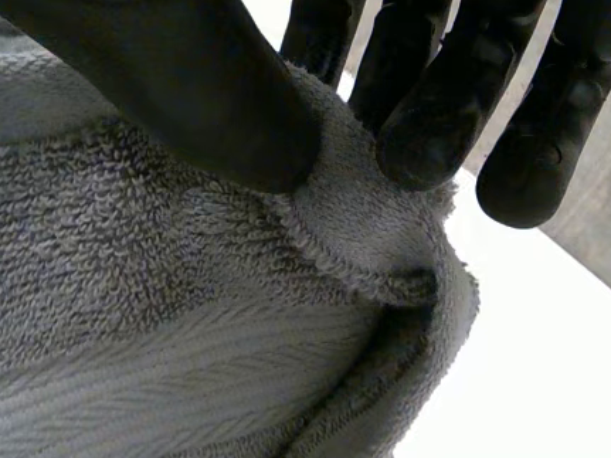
> Find the real distance, not the image one, between the point at x=525, y=253 and the point at x=572, y=255.
A) 11.5 centimetres
B) 23.3 centimetres
A)
> Camera-to-point at x=572, y=255 range?
A) 145.9 centimetres
B) 308.0 centimetres
C) 69.2 centimetres
C)
> How far from the camera would you say the point at x=525, y=253 is?
A) 41.3 centimetres
B) 93.5 centimetres
C) 62.1 centimetres
D) 140.6 centimetres
C)
> Judge whether the point at x=508, y=358 lies more than 20 centimetres away from the camera.
A) No
B) Yes
B)
> How far back from the lens is the point at x=607, y=115?
A) 12.4 centimetres
B) 66.8 centimetres
C) 38.1 centimetres
D) 21.7 centimetres
B)
